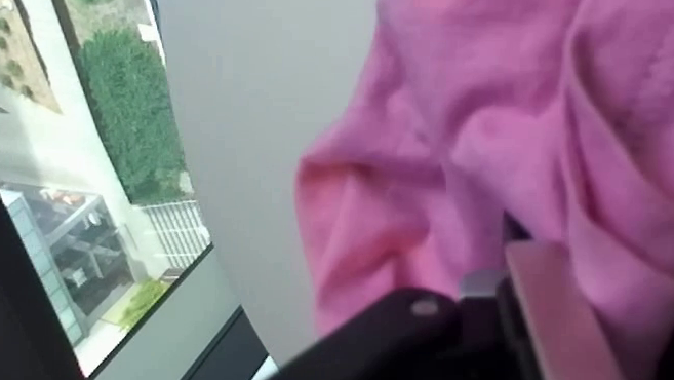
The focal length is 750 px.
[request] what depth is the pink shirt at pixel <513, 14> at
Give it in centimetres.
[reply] Roughly 13.3 cm.
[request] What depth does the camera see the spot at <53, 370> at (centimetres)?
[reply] That's 116.4 cm.
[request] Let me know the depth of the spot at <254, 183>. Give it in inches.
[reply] Around 18.4 in.
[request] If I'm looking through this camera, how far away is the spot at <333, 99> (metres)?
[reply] Approximately 0.392 m.
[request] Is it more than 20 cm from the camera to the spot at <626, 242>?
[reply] no
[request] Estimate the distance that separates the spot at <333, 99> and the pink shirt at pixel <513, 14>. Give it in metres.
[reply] Close to 0.262 m.
